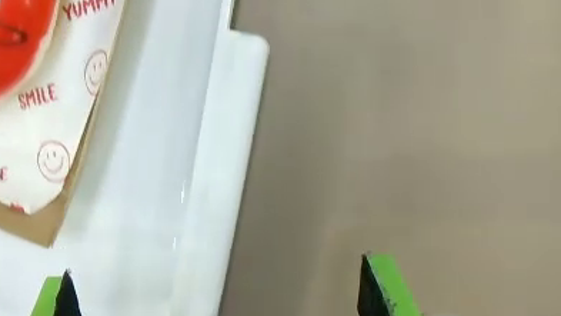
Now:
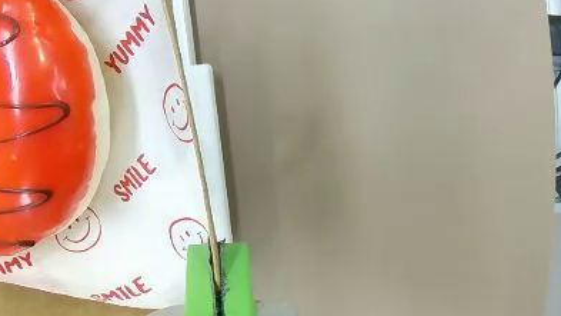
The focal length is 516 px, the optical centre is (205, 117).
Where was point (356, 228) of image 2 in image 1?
out of view
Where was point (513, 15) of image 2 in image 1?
out of view
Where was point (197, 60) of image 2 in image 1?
[228, 22]
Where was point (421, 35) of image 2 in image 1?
out of view
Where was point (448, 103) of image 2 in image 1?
out of view
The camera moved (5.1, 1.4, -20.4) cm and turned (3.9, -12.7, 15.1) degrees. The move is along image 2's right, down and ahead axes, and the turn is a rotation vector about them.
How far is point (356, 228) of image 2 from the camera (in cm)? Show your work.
Same point in image 1: out of view, so can't triangulate
Depth by eye ≈ 37.6 cm
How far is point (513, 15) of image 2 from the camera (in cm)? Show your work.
Same point in image 1: out of view, so can't triangulate
Depth by eye ≈ 31.7 cm
